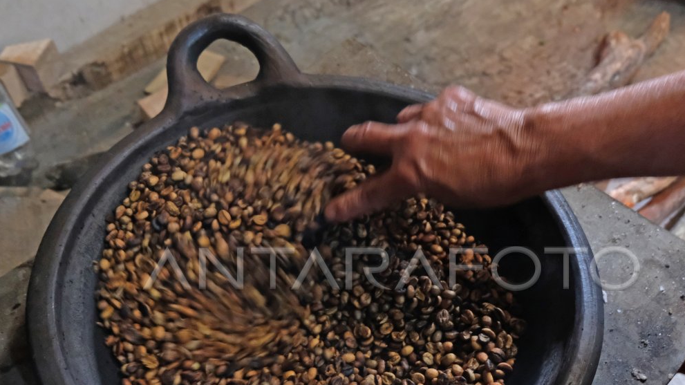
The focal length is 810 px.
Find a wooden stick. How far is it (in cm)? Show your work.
Position in the image: (624, 56)
Edges: (579, 95), (670, 16)
Span in the image = √((670 − 579)² + (95 − 16)²) = 121 px
Actual span ≈ 16.1 cm
Distance = focal length × actual span ÷ span in the image = 810 × 16.1 ÷ 121 = 107.8 cm
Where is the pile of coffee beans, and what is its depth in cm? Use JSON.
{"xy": [292, 316], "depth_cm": 58.0}
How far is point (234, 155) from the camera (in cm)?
60.7
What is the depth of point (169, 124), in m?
0.583
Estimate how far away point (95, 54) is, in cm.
94.9
